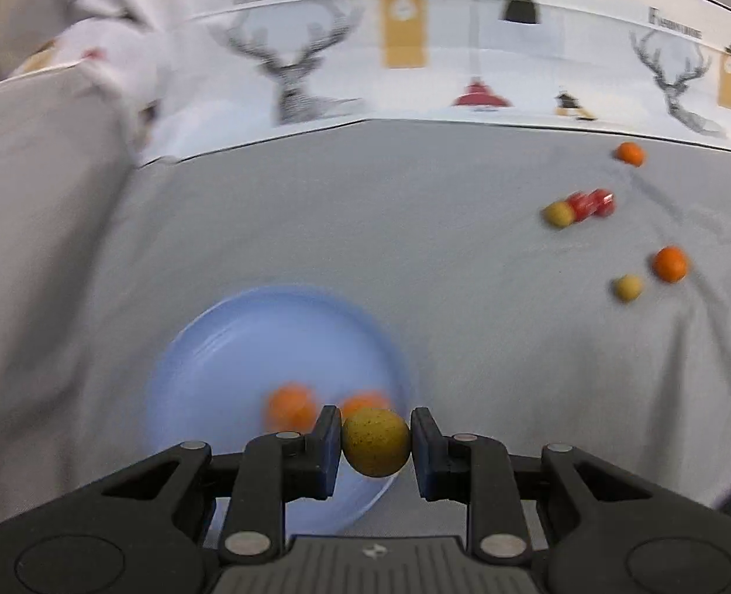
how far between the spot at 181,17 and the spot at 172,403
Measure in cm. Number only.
48.4

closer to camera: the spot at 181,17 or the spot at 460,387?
spot at 460,387

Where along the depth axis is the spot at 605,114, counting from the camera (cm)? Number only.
53.3

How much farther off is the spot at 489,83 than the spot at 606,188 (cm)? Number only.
9.5

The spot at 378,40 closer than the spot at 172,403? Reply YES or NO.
NO

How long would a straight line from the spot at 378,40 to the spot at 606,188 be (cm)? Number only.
35.1

